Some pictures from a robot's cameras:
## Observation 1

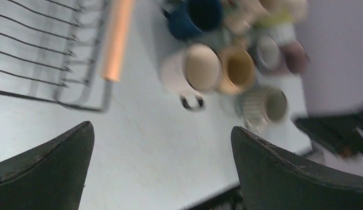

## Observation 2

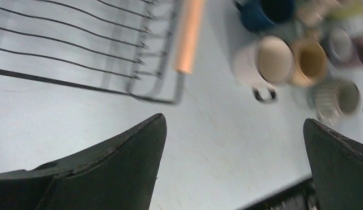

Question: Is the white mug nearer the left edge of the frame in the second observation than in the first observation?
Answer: no

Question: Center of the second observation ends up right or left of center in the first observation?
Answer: left

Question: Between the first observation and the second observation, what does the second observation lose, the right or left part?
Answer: right

